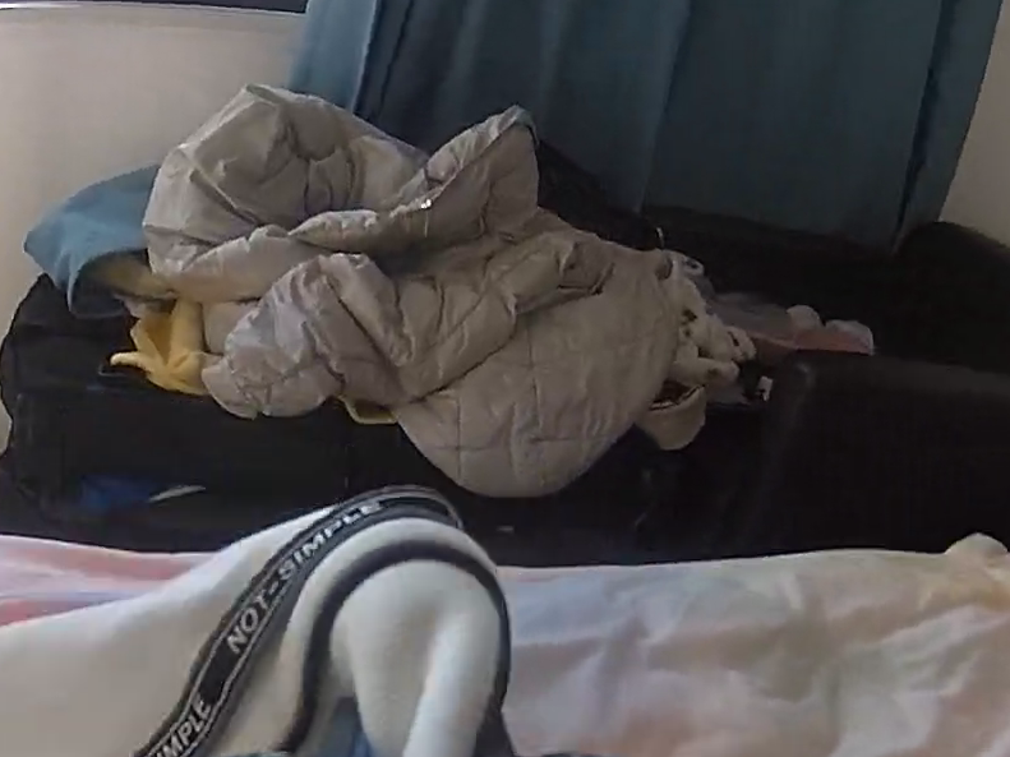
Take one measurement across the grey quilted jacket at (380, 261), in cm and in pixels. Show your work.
Real span: about 69.2 cm
Edges: (153, 187), (675, 359)
Apparent span = sqrt((675 - 153)^2 + (359 - 187)^2) = 550 px
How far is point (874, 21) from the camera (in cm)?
143.0
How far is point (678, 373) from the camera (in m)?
1.168
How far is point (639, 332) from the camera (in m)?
1.107
